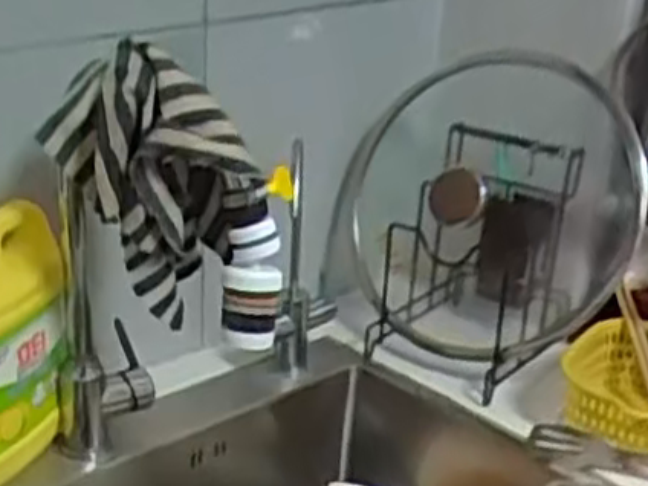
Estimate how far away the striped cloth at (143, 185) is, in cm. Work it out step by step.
Opposite edges: (118, 41), (259, 263)
Real span ≈ 19.0 cm
Span in the image = √((259 − 118)² + (263 − 41)²) = 263 px
Focal length ≈ 1030 px
Depth = focal length × real span / span in the image = 1030 × 19.0 / 263 = 74.4 cm
